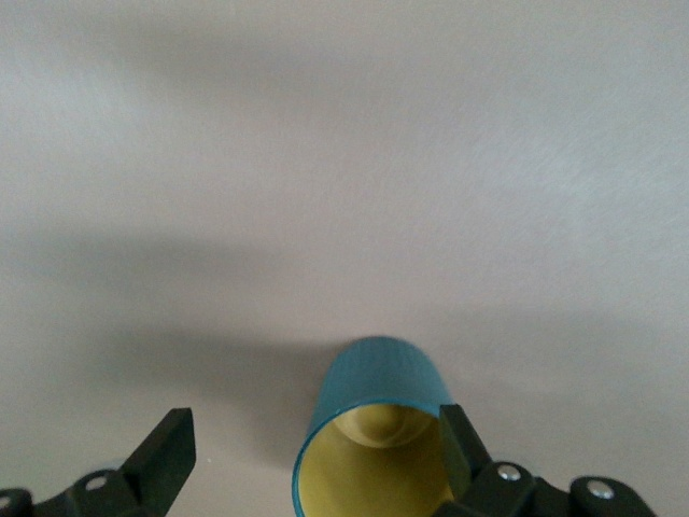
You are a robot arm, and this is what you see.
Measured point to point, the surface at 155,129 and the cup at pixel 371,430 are 223 mm apart.
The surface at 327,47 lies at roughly 235 mm from the camera.
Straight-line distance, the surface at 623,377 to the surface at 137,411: 311 mm.
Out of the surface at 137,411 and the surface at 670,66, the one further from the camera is the surface at 137,411.
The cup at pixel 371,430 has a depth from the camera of 254 mm.
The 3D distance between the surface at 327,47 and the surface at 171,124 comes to 102 mm.
